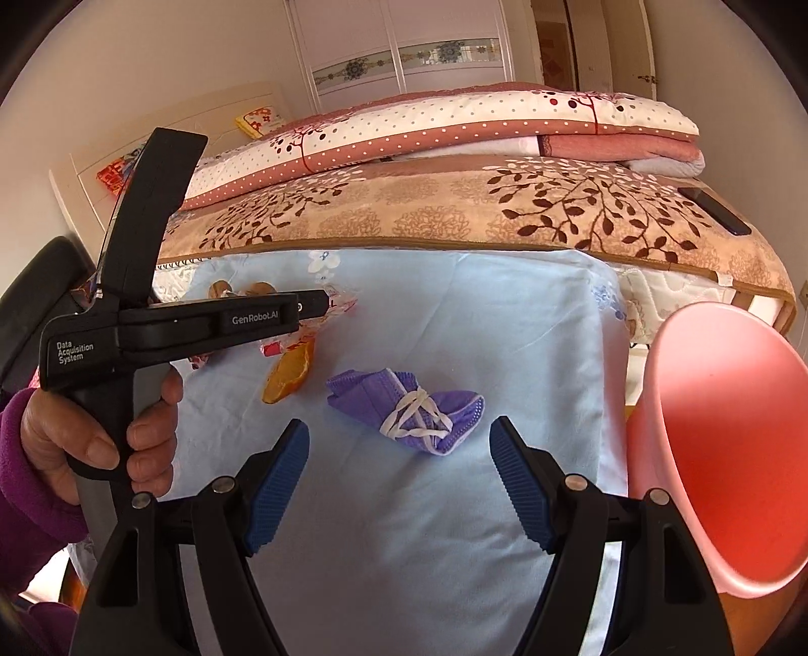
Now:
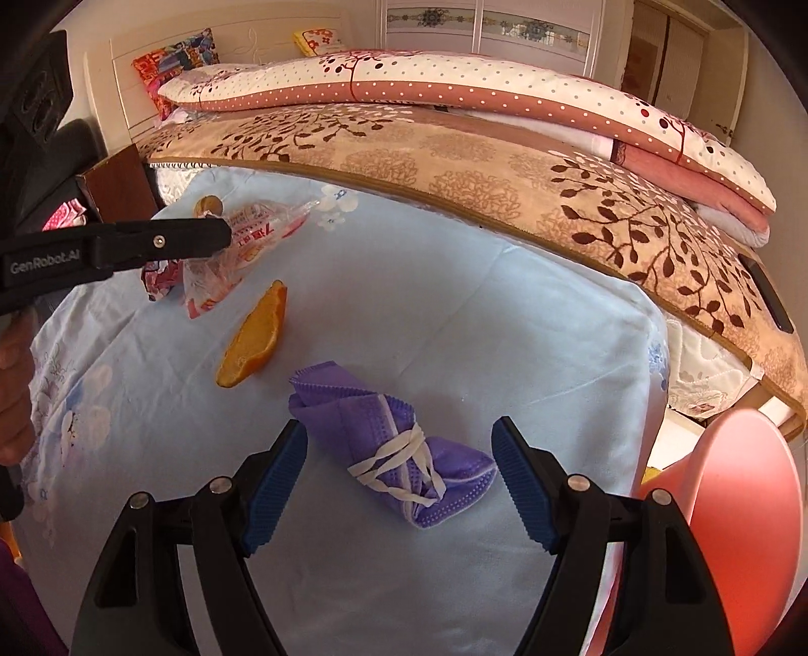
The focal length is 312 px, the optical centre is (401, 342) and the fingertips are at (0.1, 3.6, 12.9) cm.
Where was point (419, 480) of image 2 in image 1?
[430, 420]
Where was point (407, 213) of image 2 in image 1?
[379, 255]
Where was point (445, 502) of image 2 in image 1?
[454, 432]
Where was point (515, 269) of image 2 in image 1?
[471, 270]
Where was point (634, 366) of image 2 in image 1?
[581, 306]
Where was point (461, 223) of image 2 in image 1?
[422, 250]
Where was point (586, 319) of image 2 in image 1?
[534, 288]
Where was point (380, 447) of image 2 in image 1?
[397, 403]
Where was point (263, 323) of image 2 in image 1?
[296, 358]
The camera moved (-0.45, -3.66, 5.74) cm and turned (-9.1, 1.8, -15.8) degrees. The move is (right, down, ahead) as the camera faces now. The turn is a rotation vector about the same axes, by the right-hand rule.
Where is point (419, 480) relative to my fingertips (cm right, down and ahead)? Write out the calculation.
Same point in image 1: (430, 420)
Lens distortion: small
Without the rotation = (430, 420) rotated by (9.1, -1.8, 15.8) degrees = (405, 373)
Disparity in y = 373 - 480 = -107 px
Pixels from centre = 373 - 342 = 31 px
Depth = (focal length * move down - pixels from centre * move ahead) / disparity = (312 * (-3.66) - 31 * 5.74) / (-107) = (-1141.92 - 177.94) / (-107) = -1319.86 / (-107) = 12.3 cm
Right of the camera: about 0.8 cm
Down from the camera: about 5.8 cm
From the fingertips = (right, down, depth) - fingertips = (0.8, 5.8, 12.3) - (0.1, 3.6, 12.9) = (0.7, 2.2, -0.6) cm
If I closed now, would that point be between the fingertips? no
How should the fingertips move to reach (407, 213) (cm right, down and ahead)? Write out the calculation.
Same point in image 1: (379, 255)
Lens distortion: too large to triangulate
Depth by eye: about 23.3 cm
Right of the camera: about 0.5 cm
Down from the camera: about -10.3 cm
From the fingertips = (right, down, depth) - fingertips = (0.5, -10.3, 23.3) - (0.1, 3.6, 12.9) = (0.4, -13.9, 10.4) cm
If I closed now, would that point be between the fingertips? no
